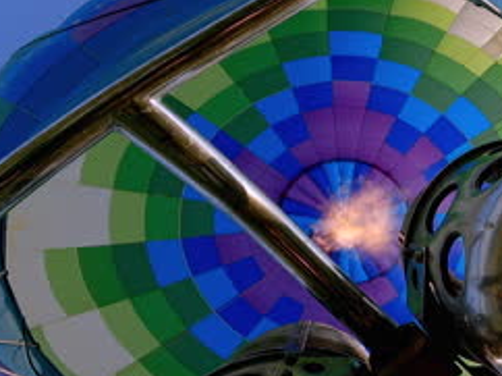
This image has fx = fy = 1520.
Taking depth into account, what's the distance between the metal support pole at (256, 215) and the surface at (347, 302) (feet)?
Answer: 0.5 feet
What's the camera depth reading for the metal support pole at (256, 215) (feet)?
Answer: 6.3 feet
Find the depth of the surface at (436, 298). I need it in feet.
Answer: 6.3 feet
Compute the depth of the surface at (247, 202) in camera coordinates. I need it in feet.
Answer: 6.3 feet
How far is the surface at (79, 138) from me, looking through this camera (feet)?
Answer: 6.2 feet
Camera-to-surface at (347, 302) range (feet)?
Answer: 6.4 feet
